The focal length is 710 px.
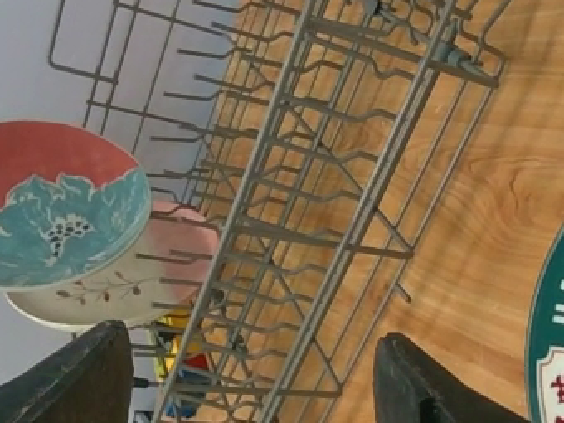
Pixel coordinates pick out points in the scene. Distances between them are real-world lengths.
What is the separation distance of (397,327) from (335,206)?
5.25 inches

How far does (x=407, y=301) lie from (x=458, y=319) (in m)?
0.052

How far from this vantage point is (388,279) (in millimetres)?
509

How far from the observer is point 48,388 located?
10.2 cm

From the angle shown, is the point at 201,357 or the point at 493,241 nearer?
the point at 493,241

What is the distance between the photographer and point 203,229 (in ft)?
2.417

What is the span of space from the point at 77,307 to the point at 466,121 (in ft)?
1.237

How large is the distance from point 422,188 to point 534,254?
115 mm

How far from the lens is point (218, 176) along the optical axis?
83.7 centimetres

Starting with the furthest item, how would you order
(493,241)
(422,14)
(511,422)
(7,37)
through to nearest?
(7,37)
(422,14)
(493,241)
(511,422)

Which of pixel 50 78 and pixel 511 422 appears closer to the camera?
pixel 511 422

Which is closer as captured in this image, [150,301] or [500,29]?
[500,29]

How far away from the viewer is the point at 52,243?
0.595 metres

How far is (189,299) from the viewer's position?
64.6cm

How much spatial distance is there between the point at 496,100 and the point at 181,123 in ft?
1.539

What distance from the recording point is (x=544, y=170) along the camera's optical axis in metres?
0.400

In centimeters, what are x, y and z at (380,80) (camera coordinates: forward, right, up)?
(56.0, 7.7, 10.1)

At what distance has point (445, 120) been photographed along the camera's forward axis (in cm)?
47.8

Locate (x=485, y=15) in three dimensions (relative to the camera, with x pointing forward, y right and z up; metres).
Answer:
(0.467, 0.131, 0.126)

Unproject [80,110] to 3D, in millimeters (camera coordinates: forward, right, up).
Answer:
(859, -242, 120)

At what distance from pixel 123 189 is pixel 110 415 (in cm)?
53.1

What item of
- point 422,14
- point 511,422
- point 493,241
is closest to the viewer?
point 511,422

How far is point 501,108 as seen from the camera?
439 millimetres
